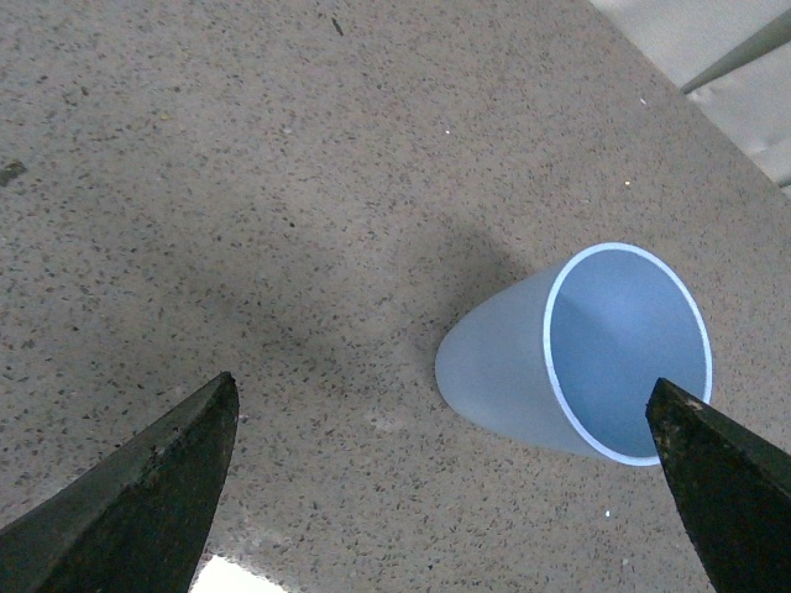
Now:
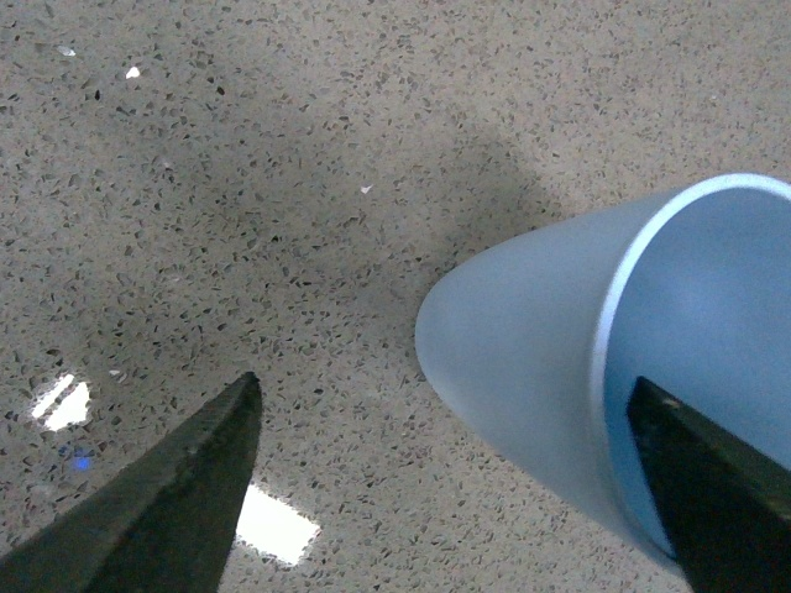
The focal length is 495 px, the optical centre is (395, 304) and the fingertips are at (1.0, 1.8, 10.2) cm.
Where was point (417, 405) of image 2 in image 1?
[443, 426]
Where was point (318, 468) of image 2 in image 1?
[379, 476]
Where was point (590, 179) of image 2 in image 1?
[545, 252]
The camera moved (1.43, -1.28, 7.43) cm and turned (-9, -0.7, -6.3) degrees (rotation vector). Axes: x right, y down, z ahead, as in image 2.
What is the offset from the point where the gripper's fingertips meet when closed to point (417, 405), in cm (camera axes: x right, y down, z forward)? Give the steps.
In image 1: (443, 426)
Lens distortion: small
With the camera's turn undone = (443, 426) rotated by (9, 0.7, 6.3) degrees = (439, 351)
Shift in y = 351 − 405 = -54 px
Pixels from centre = 351 − 304 = 47 px
Depth = (focal length × move down − pixels from centre × move ahead) ÷ shift = (495 × (-1.28) − 47 × 7.43) ÷ (-54) = (-633.6 − 349.21) ÷ (-54) = -982.81 ÷ (-54) = 18.2 cm
Right of the camera = (x − centre x) × depth ÷ focal length = (417 − 395) × 18.2 ÷ 495 = 0.8 cm
Down from the camera = (y − centre y) × depth ÷ focal length = (405 − 304) × 18.2 ÷ 495 = 3.7 cm
From the fingertips = (right, down, depth) − fingertips = (0.8, 3.7, 18.2) − (1.0, 1.8, 10.2) = (-0.2, 1.9, 8.0) cm
Between the fingers? no
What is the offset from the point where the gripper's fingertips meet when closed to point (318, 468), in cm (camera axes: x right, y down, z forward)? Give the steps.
In image 1: (379, 476)
Lens distortion: small
With the camera's turn undone = (379, 476) rotated by (9, 0.7, 6.3) degrees = (372, 390)
Shift in y = 390 − 468 = -78 px
Pixels from centre = 390 − 304 = 86 px
Depth = (focal length × move down − pixels from centre × move ahead) ÷ shift = (495 × (-1.28) − 86 × 7.43) ÷ (-78) = (-633.6 − 638.98) ÷ (-78) = -1272.58 ÷ (-78) = 16.3 cm
Right of the camera = (x − centre x) × depth ÷ focal length = (318 − 395) × 16.3 ÷ 495 = -2.5 cm
Down from the camera = (y − centre y) × depth ÷ focal length = (468 − 304) × 16.3 ÷ 495 = 5.4 cm
From the fingertips = (right, down, depth) − fingertips = (-2.5, 5.4, 16.3) − (1.0, 1.8, 10.2) = (-3.5, 3.6, 6.1) cm
Between the fingers? no
